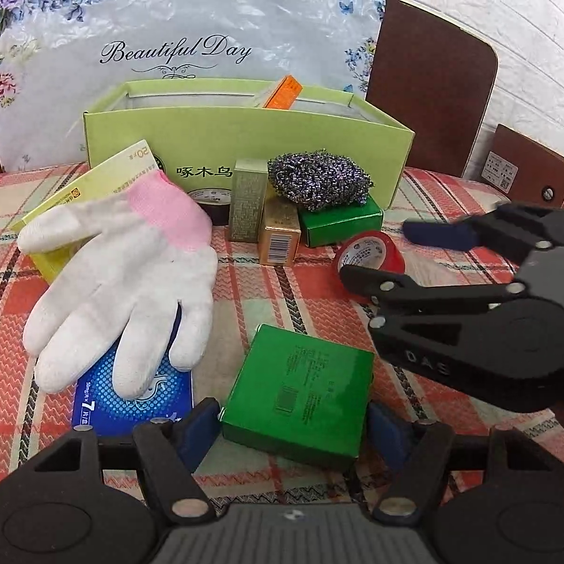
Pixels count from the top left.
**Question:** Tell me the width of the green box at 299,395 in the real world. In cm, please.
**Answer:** 5.7

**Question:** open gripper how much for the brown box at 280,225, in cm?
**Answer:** 2.6

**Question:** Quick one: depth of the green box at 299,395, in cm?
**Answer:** 14.6

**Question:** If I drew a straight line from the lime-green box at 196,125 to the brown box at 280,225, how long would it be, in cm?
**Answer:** 10.5

